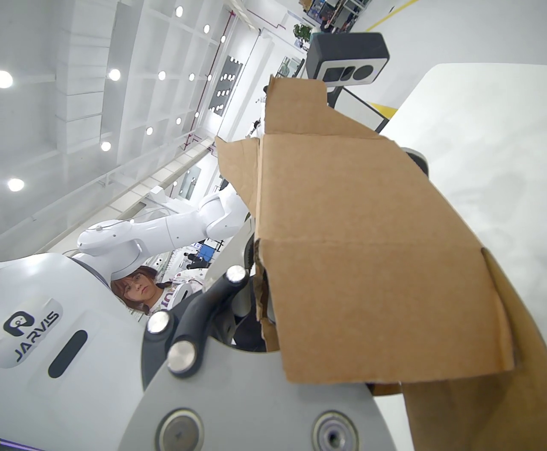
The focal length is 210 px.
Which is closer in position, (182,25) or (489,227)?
(489,227)

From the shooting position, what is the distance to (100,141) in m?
4.171

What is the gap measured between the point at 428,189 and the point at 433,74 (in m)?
0.524

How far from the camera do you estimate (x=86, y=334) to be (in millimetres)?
294

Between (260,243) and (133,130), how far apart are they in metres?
6.129

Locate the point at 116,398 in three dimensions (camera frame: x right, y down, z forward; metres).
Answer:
(-0.248, 0.301, 0.294)

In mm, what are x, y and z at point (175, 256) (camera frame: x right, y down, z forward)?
(-2545, 1173, 5468)

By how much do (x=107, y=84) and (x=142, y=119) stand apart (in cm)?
106.0

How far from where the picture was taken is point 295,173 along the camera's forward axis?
0.294ft

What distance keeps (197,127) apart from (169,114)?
3.508 feet

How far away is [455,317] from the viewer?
0.053 m

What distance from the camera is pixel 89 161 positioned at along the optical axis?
4142mm

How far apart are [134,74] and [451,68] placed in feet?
18.121

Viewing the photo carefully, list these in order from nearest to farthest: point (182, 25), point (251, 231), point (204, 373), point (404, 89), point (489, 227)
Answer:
point (204, 373)
point (251, 231)
point (489, 227)
point (404, 89)
point (182, 25)

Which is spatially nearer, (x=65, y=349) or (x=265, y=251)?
(x=265, y=251)

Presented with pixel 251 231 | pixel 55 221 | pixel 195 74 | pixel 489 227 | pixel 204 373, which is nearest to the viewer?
pixel 204 373

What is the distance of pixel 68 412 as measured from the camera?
0.240m

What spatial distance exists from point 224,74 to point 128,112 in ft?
10.051

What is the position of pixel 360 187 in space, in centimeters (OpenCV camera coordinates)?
(3.8, -1.1, 8.4)

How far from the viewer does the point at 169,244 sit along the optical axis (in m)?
0.523

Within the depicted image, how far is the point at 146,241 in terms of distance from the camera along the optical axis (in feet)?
1.656

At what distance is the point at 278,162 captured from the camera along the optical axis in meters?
0.095

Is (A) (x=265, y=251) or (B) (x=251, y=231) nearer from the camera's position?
(A) (x=265, y=251)
